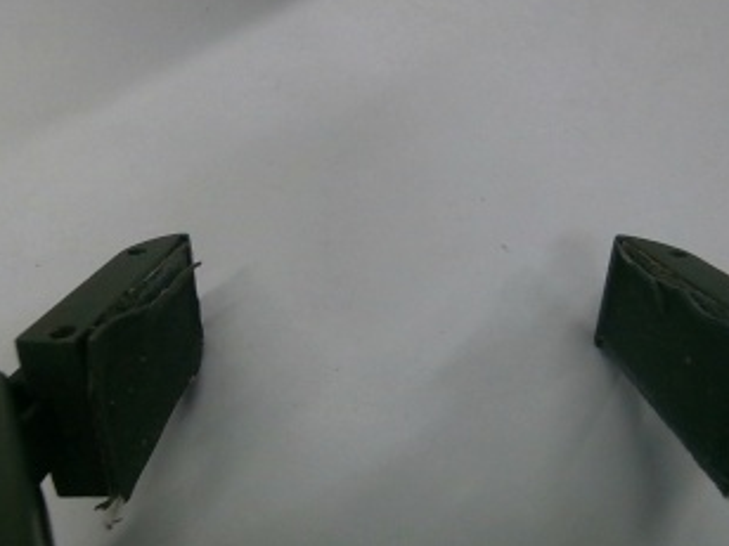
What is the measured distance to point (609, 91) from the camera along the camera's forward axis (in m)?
0.13

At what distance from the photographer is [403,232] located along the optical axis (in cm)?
11.5

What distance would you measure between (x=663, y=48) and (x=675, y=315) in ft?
0.34

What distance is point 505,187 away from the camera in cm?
12.0

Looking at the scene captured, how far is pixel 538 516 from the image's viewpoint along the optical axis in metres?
0.09

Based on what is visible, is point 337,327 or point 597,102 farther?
point 597,102

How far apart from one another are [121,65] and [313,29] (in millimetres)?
52

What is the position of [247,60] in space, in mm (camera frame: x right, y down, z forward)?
(-31, -57, 137)

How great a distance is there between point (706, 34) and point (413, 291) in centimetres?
11.8

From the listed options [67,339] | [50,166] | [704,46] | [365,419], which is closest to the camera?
[67,339]

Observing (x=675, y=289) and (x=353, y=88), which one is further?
(x=353, y=88)

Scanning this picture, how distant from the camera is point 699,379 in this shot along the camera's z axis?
72mm

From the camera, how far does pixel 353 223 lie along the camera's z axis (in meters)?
0.12

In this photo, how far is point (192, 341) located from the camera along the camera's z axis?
93 millimetres

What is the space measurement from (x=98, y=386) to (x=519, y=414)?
73 millimetres

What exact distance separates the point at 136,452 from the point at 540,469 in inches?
2.71

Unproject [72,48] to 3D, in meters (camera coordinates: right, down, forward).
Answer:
(-0.079, -0.061, 0.138)

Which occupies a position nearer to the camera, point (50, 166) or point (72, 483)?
point (72, 483)

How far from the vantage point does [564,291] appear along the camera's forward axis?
109mm

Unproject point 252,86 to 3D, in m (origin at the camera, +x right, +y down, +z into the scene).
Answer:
(-0.029, -0.048, 0.133)

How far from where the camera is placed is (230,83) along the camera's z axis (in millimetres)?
133

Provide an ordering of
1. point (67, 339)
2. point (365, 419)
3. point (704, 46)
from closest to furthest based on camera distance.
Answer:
point (67, 339) < point (365, 419) < point (704, 46)

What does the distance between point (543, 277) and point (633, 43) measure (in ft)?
0.27
